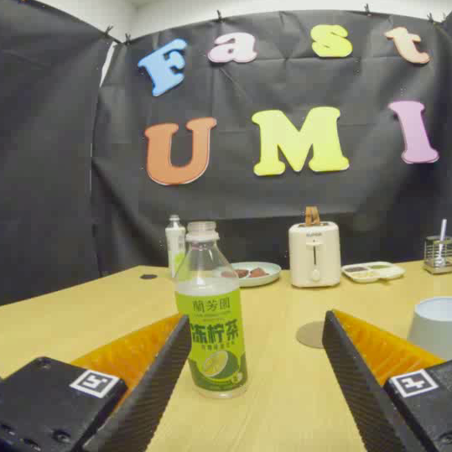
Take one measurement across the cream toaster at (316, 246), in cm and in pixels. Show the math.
Physical size ≈ 12.0 cm
Opposite edges: (289, 248), (340, 246)
Size in the image = √((340 - 289)² + (248 - 246)²) = 51 px
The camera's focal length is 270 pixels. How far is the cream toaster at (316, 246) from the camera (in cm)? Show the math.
Depth = focal length · physical size / size in the image = 270 · 12.0 / 51 = 63.5 cm
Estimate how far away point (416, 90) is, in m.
0.83
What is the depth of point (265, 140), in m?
0.95
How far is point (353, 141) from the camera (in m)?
0.89
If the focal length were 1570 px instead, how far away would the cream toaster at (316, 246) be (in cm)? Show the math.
Depth = focal length · physical size / size in the image = 1570 · 12.0 / 51 = 369.4 cm
